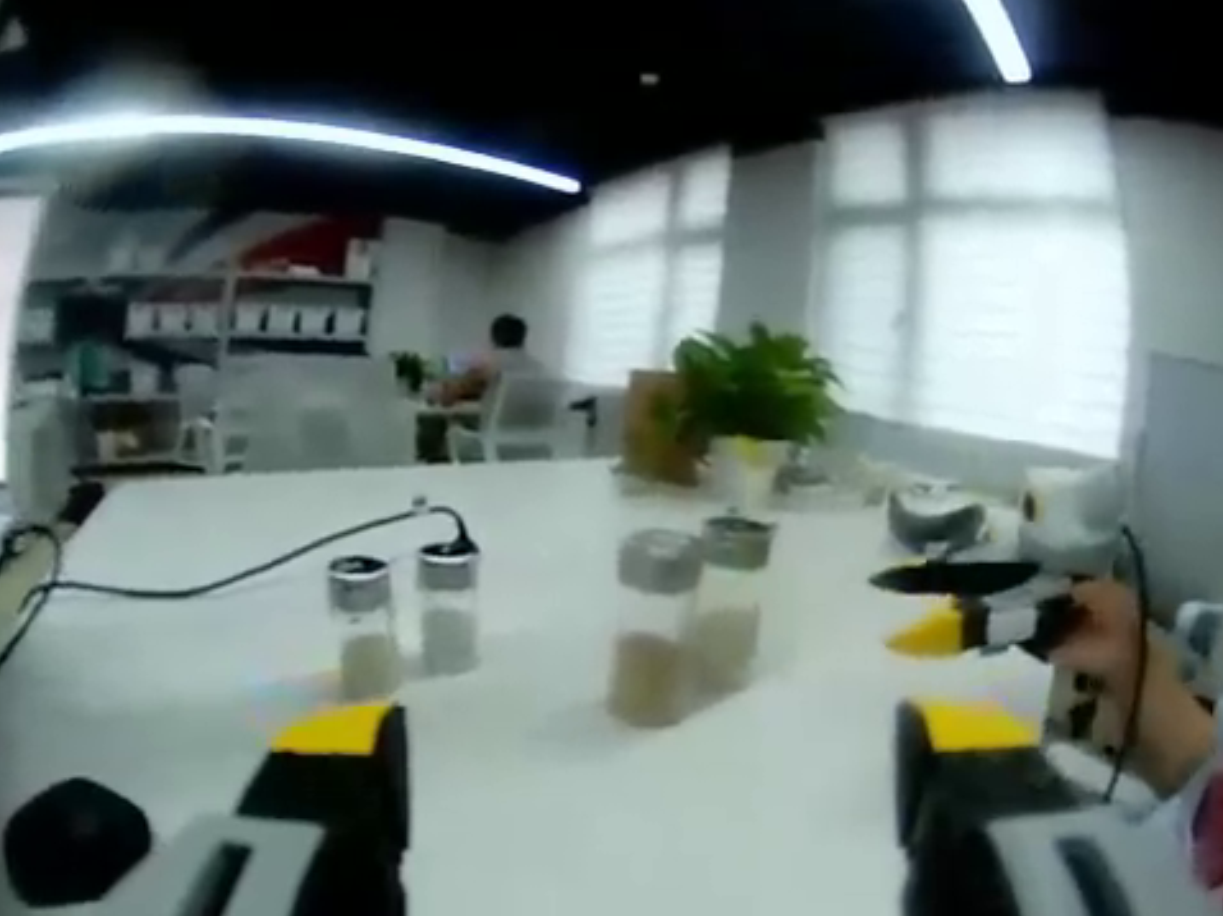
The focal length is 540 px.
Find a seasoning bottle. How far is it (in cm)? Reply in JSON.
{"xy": [658, 564], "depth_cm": 30.7}
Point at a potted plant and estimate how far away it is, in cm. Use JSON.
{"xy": [750, 402], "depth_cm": 104.0}
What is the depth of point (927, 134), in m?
2.090
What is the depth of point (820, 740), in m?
0.315
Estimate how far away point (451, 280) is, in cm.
488.5
